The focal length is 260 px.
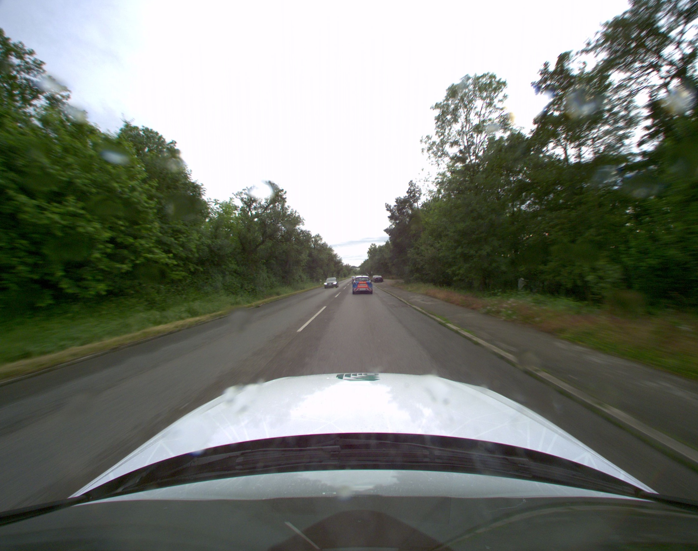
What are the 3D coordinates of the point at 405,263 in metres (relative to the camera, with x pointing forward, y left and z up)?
(29.38, -5.75, 1.19)

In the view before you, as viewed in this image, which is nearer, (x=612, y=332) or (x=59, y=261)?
(x=612, y=332)

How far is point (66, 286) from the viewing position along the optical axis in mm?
8995

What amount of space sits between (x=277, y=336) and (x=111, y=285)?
9.28 meters

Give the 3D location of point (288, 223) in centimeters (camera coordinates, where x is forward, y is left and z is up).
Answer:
(2204, 552, 422)

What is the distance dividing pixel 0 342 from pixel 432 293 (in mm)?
16950

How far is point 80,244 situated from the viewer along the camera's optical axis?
9.05 meters

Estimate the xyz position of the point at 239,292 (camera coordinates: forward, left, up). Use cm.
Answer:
(2064, 906, -140)

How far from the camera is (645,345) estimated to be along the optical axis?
14.2ft

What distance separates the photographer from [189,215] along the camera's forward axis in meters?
16.4

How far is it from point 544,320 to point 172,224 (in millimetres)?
17130

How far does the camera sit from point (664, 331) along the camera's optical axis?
4.39 m

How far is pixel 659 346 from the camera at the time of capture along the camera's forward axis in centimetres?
418

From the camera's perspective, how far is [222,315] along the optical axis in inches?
452

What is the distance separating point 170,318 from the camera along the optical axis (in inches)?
419

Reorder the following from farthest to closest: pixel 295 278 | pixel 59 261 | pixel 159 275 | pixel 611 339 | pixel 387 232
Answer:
pixel 295 278 > pixel 387 232 > pixel 159 275 > pixel 59 261 > pixel 611 339

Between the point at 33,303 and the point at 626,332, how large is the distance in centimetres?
1660

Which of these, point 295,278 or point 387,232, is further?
point 295,278

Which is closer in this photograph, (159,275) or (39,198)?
(39,198)

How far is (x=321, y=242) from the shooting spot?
55079mm

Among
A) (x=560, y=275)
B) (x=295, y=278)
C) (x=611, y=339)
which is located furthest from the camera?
(x=295, y=278)

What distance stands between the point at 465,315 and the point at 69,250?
46.9 feet

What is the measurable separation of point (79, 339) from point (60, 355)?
233 cm
